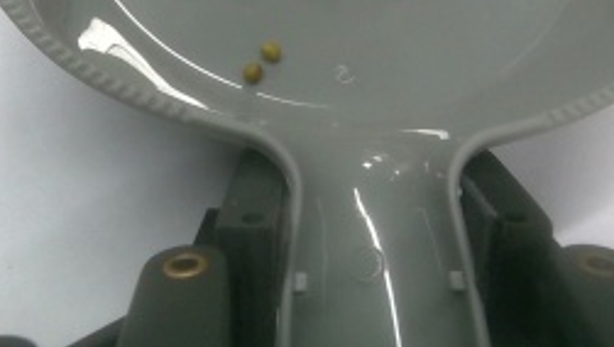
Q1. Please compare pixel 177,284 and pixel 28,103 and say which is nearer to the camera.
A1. Pixel 177,284.

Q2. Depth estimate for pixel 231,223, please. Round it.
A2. 7cm.

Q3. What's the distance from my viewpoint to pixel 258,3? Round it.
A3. 12cm.

